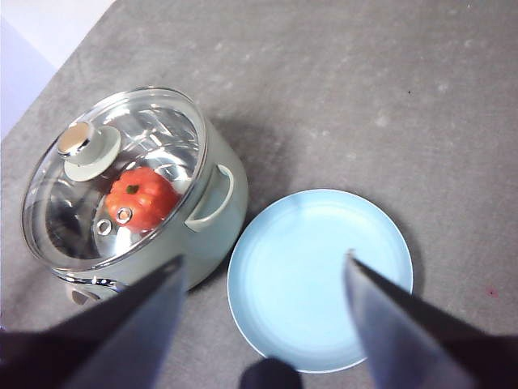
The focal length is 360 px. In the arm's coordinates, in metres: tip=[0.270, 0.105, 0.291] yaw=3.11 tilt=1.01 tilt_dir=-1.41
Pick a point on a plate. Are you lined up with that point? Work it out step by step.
Plate: at (285, 284)
Spot straight below the gripper: (347, 379)
Error right in the image ≈ -0.057 m
Error up in the image ≈ 0.098 m
Image right, in the arm's axes = (cos(yaw), sin(yaw)) = (cos(3.11), sin(3.11)) = (-1.000, 0.032)
Image up, in the arm's axes = (-sin(yaw), cos(yaw)) = (-0.032, -1.000)
Move = error right × image right + error up × image up = -0.057 × (-1.000, 0.032) + 0.098 × (-0.032, -1.000) = (0.054, -0.100) m
Target = tip + move = (0.270, 0.105) + (0.054, -0.100) = (0.324, 0.005) m
Distance to move = √(0.054² + (-0.100)²) = 0.114 m
Lined up (within 0.02 m)? 0.114 ≥ 0.02, so no
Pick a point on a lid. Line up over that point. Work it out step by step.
Lid: at (135, 146)
Spot straight below the gripper: (347, 379)
Error right in the image ≈ -0.239 m
Error up in the image ≈ 0.279 m
Image right, in the arm's axes = (cos(yaw), sin(yaw)) = (cos(3.11), sin(3.11)) = (-1.000, 0.032)
Image up, in the arm's axes = (-sin(yaw), cos(yaw)) = (-0.032, -1.000)
Move = error right × image right + error up × image up = -0.239 × (-1.000, 0.032) + 0.279 × (-0.032, -1.000) = (0.230, -0.287) m
Target = tip + move = (0.270, 0.105) + (0.230, -0.287) = (0.500, -0.182) m
Distance to move = √(0.230² + (-0.287)²) = 0.368 m
Already lined up (within 0.02 m)? 0.368 ≥ 0.02, so no
